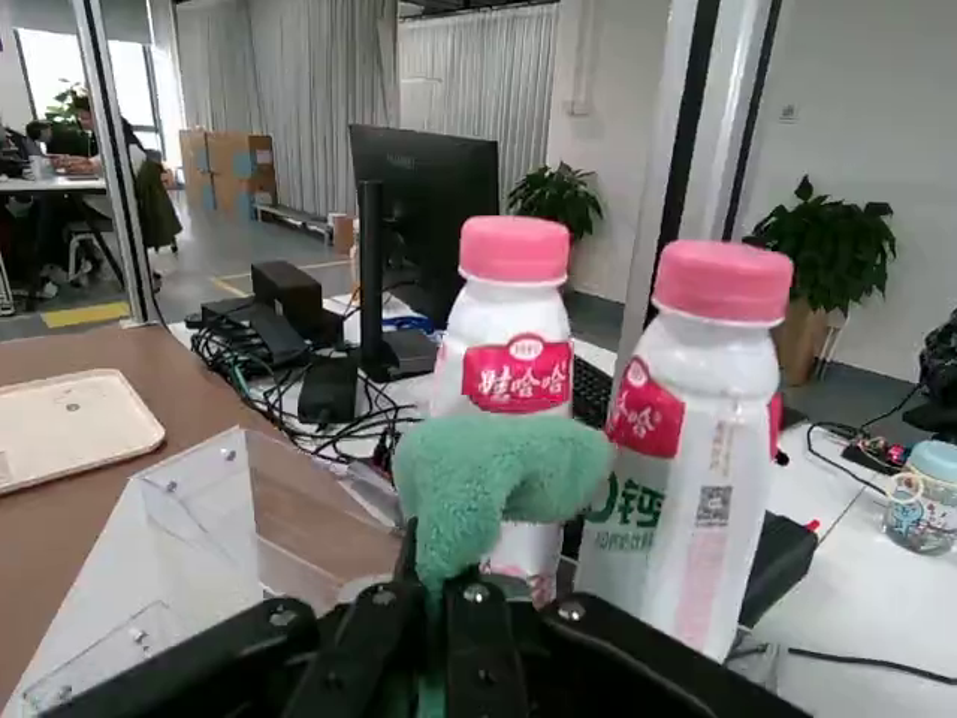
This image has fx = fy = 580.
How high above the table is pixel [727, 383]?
35.7 centimeters
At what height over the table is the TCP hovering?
31.4 centimeters
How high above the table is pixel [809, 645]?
0.0 centimeters
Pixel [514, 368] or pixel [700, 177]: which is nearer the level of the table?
pixel [514, 368]
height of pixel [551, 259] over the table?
38.2 centimeters
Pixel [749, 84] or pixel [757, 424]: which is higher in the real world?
pixel [749, 84]
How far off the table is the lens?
42.4 centimeters
